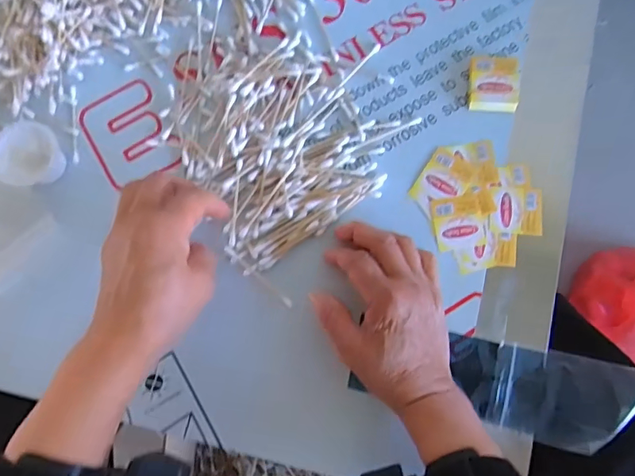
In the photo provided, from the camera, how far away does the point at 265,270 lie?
38.5cm

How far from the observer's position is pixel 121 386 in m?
0.280

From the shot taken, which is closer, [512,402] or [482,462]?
[482,462]

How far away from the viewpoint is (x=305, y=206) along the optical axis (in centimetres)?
38.5

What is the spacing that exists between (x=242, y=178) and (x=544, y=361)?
281 millimetres

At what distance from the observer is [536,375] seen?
1.134 ft

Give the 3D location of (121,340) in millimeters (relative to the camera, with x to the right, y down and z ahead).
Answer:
(-116, 61, 287)

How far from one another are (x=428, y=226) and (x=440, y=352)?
0.340ft

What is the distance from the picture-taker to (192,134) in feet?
1.361

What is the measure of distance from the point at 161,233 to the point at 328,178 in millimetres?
153

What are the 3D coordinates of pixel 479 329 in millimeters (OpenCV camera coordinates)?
(129, 73, 365)

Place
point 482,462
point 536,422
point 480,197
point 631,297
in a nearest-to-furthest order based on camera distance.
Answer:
point 482,462
point 536,422
point 480,197
point 631,297

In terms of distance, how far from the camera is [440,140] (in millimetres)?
399

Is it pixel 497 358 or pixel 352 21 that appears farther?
pixel 352 21

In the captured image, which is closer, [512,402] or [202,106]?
[512,402]

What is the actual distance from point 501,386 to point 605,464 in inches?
3.24

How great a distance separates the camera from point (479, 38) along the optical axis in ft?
1.353

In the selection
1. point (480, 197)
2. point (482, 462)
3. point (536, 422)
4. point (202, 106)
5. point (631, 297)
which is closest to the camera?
point (482, 462)

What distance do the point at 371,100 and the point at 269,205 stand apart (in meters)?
0.130

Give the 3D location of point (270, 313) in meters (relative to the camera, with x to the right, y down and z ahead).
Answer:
(-0.037, 0.061, 0.381)

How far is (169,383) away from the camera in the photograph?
378 millimetres

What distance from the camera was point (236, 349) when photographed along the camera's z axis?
1.245 feet

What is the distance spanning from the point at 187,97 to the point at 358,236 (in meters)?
0.199
